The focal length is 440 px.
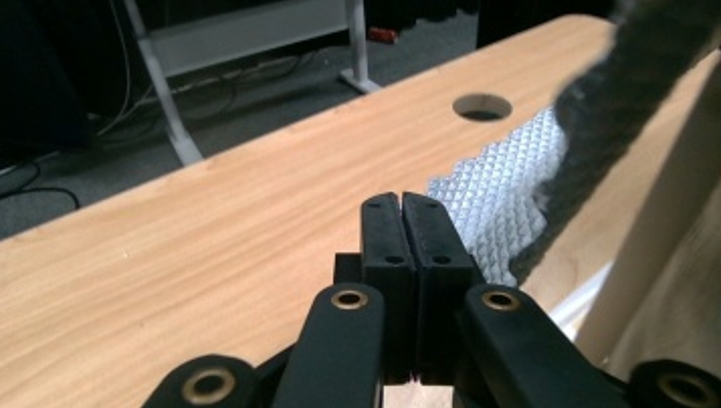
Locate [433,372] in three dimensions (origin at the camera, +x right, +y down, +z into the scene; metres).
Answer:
(0.014, 0.032, 0.082)

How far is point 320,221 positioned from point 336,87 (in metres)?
1.609

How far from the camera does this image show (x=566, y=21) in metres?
0.513

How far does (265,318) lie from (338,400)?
189mm

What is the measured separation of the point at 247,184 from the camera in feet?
1.039

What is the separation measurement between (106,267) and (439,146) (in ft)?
0.795

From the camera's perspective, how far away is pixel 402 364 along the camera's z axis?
8.3 cm

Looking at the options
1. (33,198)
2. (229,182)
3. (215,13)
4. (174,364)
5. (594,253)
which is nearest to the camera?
(174,364)

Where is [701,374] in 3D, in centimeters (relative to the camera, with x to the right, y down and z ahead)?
(4.4, 2.2, 5.6)

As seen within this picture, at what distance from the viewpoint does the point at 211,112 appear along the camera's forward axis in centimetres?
170.8

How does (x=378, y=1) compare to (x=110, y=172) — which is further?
(x=378, y=1)

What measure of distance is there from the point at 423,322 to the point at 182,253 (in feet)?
0.735

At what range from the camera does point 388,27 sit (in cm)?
219.2

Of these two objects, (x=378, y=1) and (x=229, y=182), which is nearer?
(x=229, y=182)

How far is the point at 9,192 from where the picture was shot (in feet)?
4.568

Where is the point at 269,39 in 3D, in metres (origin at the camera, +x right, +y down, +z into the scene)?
(-0.317, -0.573, 1.523)

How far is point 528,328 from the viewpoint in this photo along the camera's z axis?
0.064m

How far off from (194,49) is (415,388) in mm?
1456

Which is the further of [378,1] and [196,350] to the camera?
[378,1]

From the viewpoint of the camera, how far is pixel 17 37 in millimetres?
1098

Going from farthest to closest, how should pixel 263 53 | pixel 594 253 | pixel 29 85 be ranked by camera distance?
pixel 263 53 > pixel 29 85 > pixel 594 253

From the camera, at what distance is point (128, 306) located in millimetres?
240

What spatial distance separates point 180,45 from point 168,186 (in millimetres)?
1243
